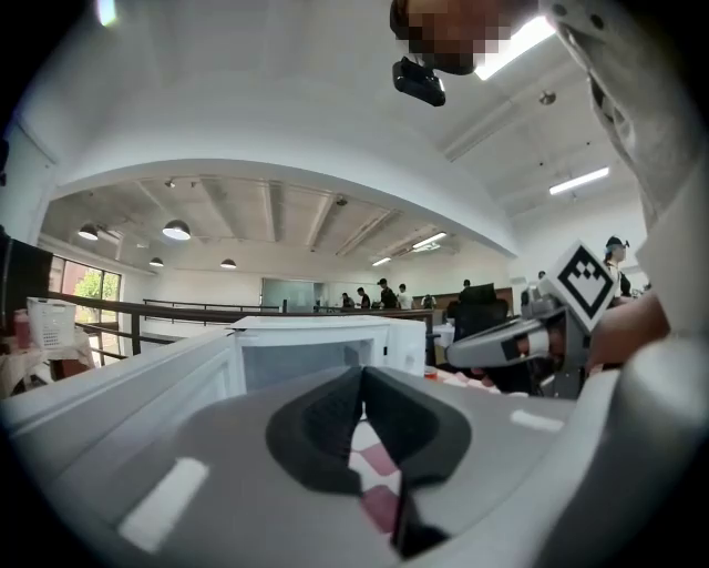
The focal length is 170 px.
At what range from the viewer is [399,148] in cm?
174.7

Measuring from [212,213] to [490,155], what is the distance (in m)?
6.33

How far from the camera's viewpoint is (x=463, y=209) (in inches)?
84.94

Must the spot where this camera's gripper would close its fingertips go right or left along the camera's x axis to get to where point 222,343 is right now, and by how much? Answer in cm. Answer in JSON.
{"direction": "left", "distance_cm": 19.8}

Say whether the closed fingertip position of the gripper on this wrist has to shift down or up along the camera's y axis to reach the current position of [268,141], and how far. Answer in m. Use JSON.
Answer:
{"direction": "up", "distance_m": 1.283}

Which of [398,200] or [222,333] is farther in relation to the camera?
[398,200]

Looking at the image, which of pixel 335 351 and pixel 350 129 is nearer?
pixel 335 351

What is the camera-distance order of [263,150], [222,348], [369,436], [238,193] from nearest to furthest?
1. [222,348]
2. [369,436]
3. [263,150]
4. [238,193]

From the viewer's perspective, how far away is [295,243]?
18.604 feet

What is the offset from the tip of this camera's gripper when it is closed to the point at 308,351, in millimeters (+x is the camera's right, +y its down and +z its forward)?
(-166, 173, 410)

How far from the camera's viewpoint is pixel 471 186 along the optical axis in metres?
2.42

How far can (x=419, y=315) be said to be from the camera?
5.379ft

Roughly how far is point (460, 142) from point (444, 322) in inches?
110.30

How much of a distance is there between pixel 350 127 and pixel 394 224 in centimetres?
323.4

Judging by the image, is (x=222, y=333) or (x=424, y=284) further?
(x=424, y=284)

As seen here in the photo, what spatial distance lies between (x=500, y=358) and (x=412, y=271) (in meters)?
5.98

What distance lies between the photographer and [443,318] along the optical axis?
7.447 ft

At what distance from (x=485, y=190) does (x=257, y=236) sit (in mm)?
6550

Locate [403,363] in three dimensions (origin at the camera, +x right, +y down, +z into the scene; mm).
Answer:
(115, 195, 373)

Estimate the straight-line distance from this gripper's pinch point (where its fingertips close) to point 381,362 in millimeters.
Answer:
312

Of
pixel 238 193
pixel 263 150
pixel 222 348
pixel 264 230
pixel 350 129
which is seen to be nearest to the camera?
pixel 222 348

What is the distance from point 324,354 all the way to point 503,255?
5169 mm

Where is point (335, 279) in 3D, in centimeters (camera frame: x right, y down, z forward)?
(-75.7, -14.0, 595.0)

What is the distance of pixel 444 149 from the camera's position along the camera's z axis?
2.13m

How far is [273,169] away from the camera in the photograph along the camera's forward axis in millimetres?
1140

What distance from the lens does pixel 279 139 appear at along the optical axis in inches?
44.76

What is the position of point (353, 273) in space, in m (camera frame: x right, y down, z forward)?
(-0.075, -0.320, 5.609)
